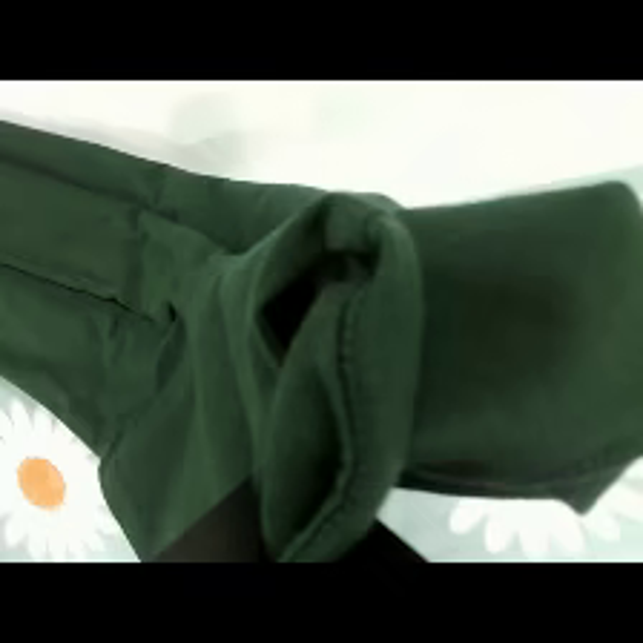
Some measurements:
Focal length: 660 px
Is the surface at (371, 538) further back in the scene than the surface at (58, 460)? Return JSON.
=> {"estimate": false}
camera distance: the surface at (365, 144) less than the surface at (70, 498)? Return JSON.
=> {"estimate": true}
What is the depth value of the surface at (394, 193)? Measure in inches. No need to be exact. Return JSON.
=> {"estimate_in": 13}
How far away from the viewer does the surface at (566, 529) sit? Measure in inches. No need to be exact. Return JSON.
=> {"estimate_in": 14}
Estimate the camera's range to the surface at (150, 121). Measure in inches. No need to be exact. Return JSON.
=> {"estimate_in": 15}
